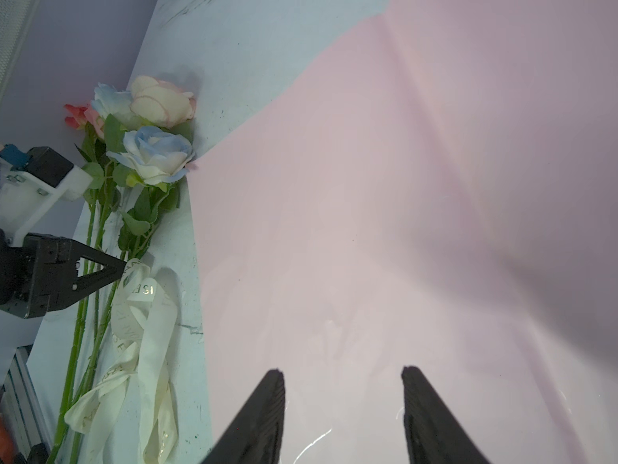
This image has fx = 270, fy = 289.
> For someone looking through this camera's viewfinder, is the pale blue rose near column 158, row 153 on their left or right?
left
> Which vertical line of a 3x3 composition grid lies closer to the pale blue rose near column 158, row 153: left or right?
left
